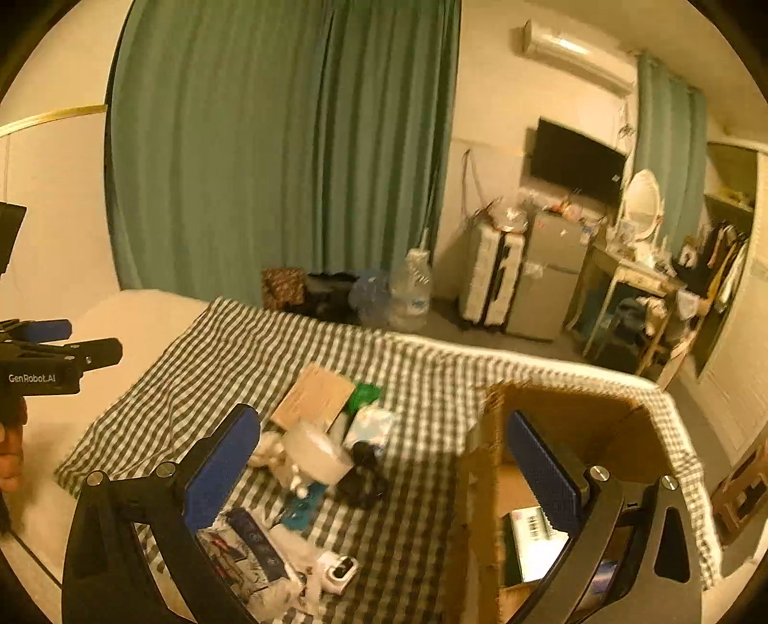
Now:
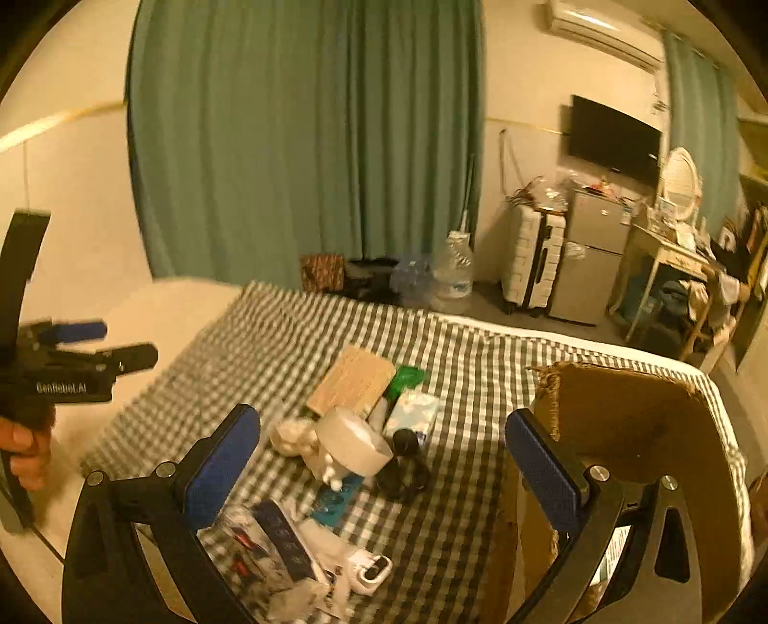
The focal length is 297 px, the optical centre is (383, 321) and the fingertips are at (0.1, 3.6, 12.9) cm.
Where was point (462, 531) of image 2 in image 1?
[420, 534]
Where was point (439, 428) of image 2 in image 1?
[395, 440]
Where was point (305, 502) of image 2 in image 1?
[273, 509]
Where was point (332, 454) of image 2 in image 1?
[298, 465]
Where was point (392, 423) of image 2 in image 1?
[351, 436]
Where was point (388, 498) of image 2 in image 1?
[350, 504]
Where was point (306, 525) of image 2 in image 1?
[276, 530]
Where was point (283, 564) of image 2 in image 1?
[259, 565]
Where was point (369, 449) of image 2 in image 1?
[332, 460]
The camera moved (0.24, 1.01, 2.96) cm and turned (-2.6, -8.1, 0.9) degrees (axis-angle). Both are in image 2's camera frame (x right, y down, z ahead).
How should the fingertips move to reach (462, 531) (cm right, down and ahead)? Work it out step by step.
Match in image 1: (420, 534)
Lens distortion: significant, but it mostly cancels in the depth
Corrected for the turn = (420, 534) rotated by (2.6, 8.1, -0.9) degrees = (465, 519)
Disparity in y = 519 - 531 = -12 px
Pixels from centre = 519 - 321 = 198 px
Depth = (focal length · move down - pixels from centre · move ahead) / disparity = (297 · 1.01 - 198 · 2.96) / (-12) = (299.97 - 586.08) / (-12) = -286.11 / (-12) = 23.8 cm
Right of the camera ≈ 8.1 cm
Down from the camera ≈ 21.2 cm
From the fingertips = (right, down, depth) - fingertips = (8.1, 21.2, 23.8) - (0.1, 3.6, 12.9) = (8.0, 17.6, 10.9) cm
Would the fingertips close on that exact spot? no
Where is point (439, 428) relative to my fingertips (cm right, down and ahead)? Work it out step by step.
Match in image 1: (395, 440)
Lens distortion: small
Corrected for the turn = (395, 440) rotated by (2.6, 8.1, -0.9) degrees = (439, 426)
Disparity in y = 426 - 428 = -2 px, too small to triangulate
Estimated depth ≈ 35.2 cm
Right of the camera ≈ 7.1 cm
Down from the camera ≈ 13.4 cm
From the fingertips = (right, down, depth) - fingertips = (7.1, 13.4, 35.2) - (0.1, 3.6, 12.9) = (7.0, 9.8, 22.3) cm
Would the fingertips close on that exact spot? no
